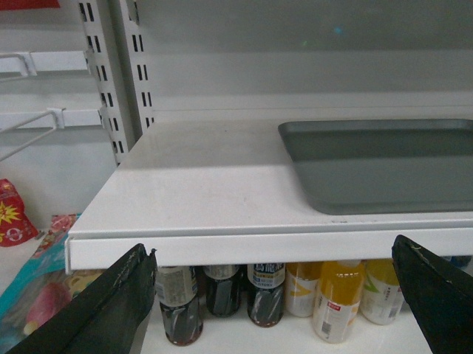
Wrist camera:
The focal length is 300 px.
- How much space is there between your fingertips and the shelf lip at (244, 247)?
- 193 mm
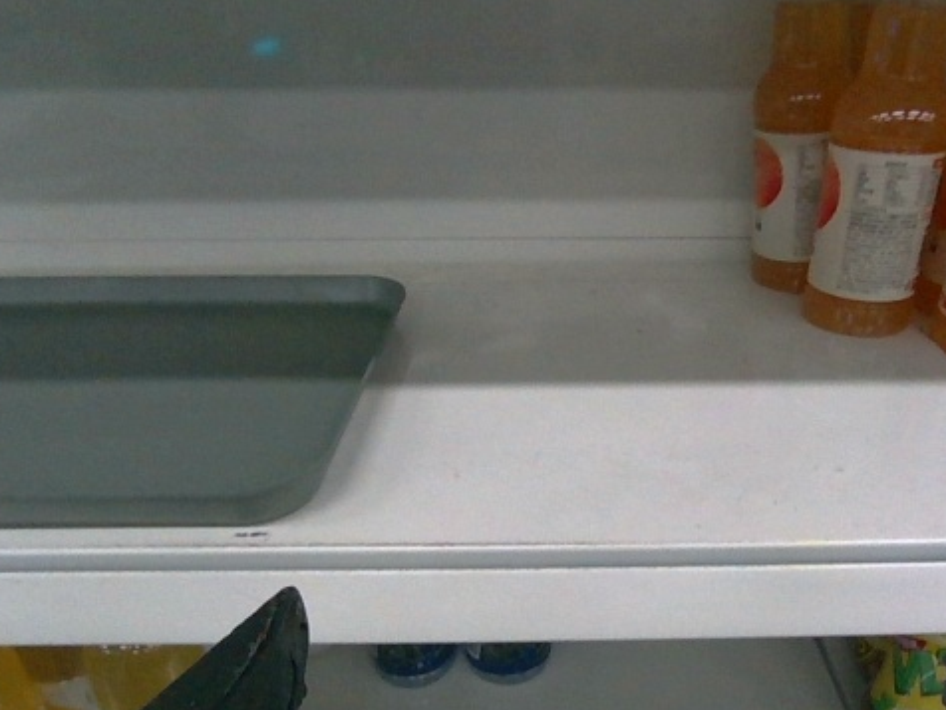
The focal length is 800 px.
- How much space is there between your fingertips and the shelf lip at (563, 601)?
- 204 mm
